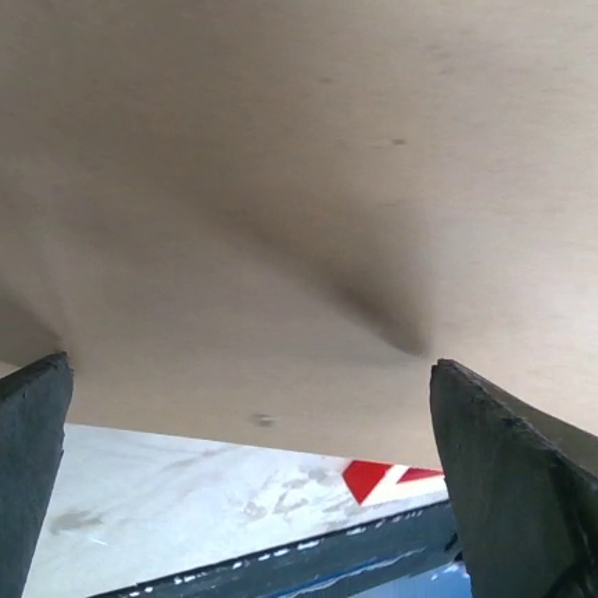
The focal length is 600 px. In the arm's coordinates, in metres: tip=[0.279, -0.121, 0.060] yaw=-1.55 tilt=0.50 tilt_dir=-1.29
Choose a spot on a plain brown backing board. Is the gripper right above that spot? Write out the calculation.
Plain brown backing board: at (264, 167)
Going straight down, the gripper lands at: (244, 356)
Error right in the image ≈ 0.006 m
Error up in the image ≈ 0.054 m
Image right, in the arm's axes = (cos(yaw), sin(yaw)) = (cos(-1.55), sin(-1.55)) = (0.021, -1.000)
Image up, in the arm's axes = (-sin(yaw), cos(yaw)) = (1.000, 0.021)
Move = error right × image right + error up × image up = 0.006 × (0.021, -1.000) + 0.054 × (1.000, 0.021) = (0.054, -0.005) m
Target = tip + move = (0.279, -0.121) + (0.054, -0.005) = (0.333, -0.126) m
Length of the move = √(0.054² + (-0.005)²) = 0.054 m
Lined up (within 0.02 m)? 0.054 ≥ 0.02, so no
